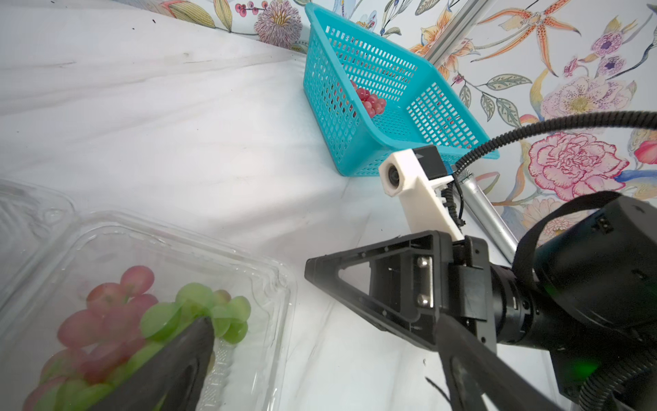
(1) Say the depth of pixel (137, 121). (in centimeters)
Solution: Around 23.2 cm
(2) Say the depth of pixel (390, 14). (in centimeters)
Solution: Around 50.8 cm
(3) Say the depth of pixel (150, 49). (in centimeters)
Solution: Around 28.6 cm
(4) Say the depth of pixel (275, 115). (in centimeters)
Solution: Around 33.7 cm
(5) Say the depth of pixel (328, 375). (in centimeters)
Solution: Around 20.3 cm
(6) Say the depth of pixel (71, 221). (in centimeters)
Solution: Around 17.0 cm
